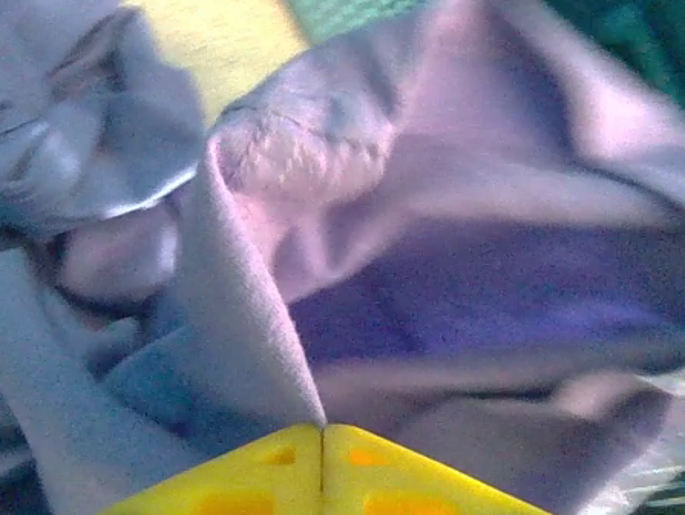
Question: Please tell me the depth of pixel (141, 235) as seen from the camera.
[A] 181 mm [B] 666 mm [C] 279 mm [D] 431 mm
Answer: C

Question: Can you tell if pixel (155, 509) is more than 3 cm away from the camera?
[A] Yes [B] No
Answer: A

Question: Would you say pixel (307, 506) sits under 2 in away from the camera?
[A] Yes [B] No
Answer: B

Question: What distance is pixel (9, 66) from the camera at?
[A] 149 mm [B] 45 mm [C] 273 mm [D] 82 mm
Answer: C

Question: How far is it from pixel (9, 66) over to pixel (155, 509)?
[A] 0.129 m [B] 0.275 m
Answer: B

